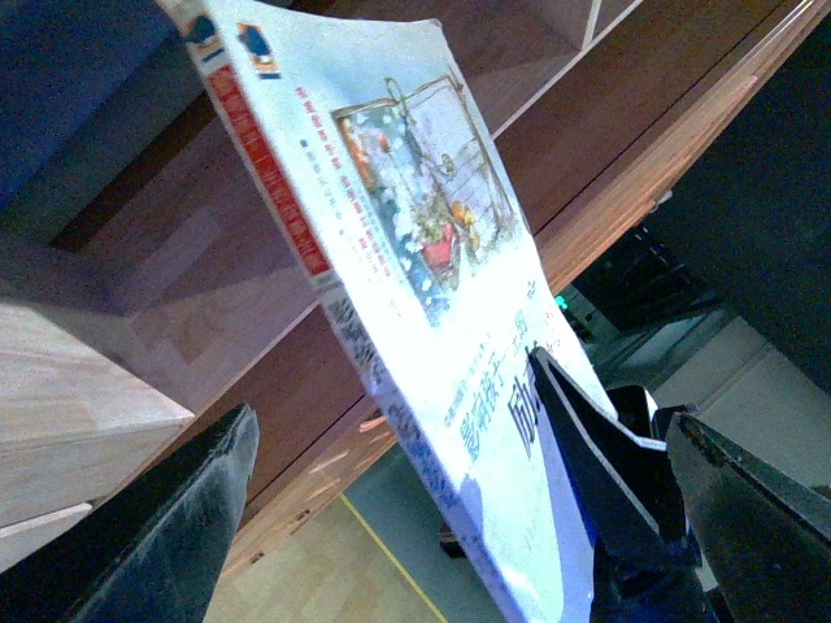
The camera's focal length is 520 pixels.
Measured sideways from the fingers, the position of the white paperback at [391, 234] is 1.5 cm to the left.
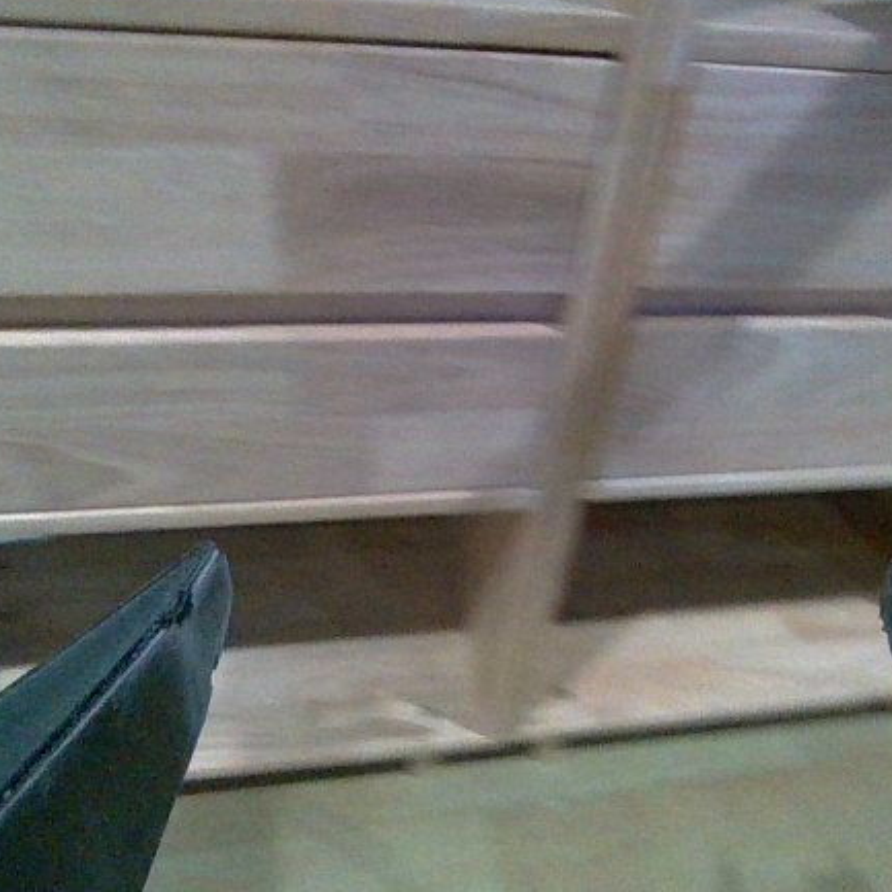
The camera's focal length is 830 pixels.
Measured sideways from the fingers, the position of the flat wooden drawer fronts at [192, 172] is 14.2 cm to the left.
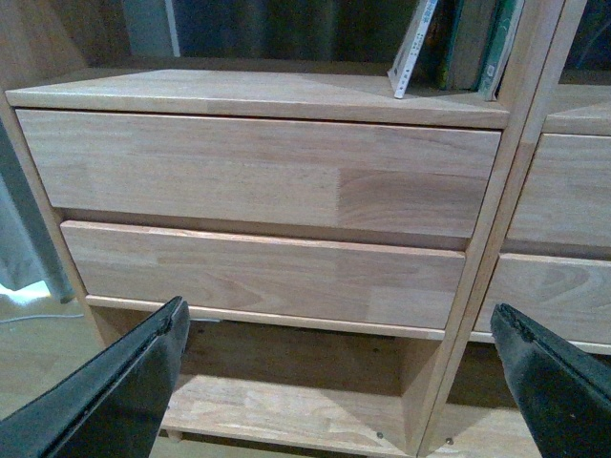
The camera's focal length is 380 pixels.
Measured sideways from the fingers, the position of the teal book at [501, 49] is 19.6 cm to the right.
